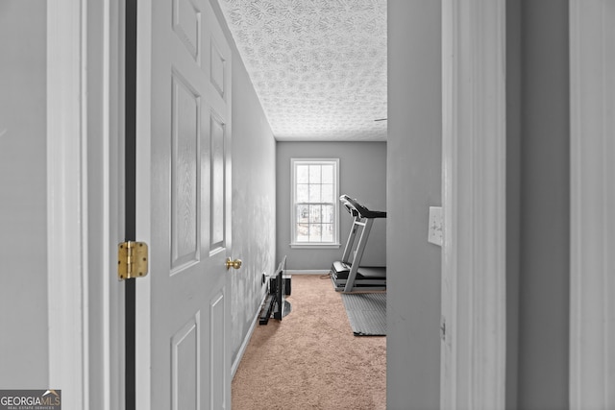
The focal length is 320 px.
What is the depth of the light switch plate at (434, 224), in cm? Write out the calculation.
Endpoints: (436, 206), (435, 245)
Physical size ≈ 11.5 cm
Size in pixels = √((436 − 435)² + (245 − 206)²) = 39 px
Depth = focal length × physical size / size in pixels = 320 × 11.5 / 39 = 94.4 cm
